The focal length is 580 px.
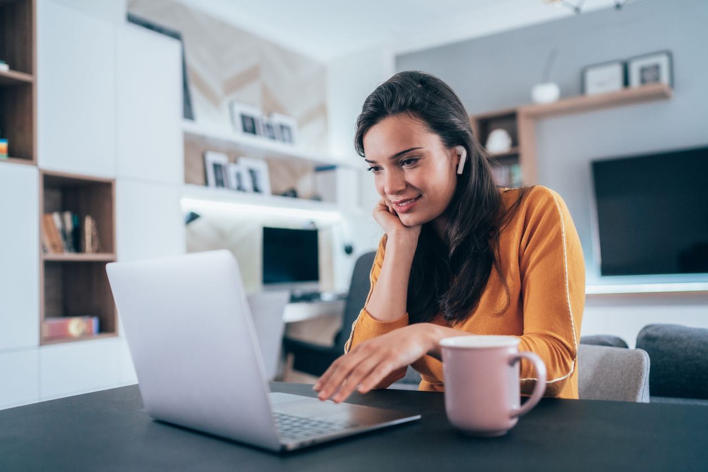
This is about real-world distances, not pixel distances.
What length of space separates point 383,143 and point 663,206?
11.9ft

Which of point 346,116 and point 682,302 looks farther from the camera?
point 346,116

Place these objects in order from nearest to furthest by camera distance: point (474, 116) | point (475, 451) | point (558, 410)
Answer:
point (475, 451)
point (558, 410)
point (474, 116)

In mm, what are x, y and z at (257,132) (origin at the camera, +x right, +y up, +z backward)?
(-726, 777, -4402)

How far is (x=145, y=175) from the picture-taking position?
3.12 m

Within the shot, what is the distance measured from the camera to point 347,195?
4.96 metres

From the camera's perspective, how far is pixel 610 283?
431 centimetres

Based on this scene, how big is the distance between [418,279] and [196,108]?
3.31 metres

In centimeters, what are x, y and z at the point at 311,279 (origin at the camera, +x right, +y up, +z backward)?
(-33, -33, -452)

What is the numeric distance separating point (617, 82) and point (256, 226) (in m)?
2.88

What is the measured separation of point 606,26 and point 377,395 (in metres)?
4.33

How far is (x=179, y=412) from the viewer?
0.71 metres

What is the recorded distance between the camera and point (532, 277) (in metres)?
1.01

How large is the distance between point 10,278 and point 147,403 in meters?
2.11

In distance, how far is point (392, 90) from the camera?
3.97 ft

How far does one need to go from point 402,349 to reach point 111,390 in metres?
0.61

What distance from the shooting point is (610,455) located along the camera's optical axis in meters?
0.53

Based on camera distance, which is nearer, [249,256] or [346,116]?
[249,256]

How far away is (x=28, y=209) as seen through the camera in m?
2.58

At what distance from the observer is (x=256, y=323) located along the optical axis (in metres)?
2.96

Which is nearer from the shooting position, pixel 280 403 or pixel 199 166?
pixel 280 403

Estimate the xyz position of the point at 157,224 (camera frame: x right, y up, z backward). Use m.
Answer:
(-1.06, 0.06, -3.15)

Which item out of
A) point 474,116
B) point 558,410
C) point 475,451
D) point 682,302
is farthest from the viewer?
point 474,116
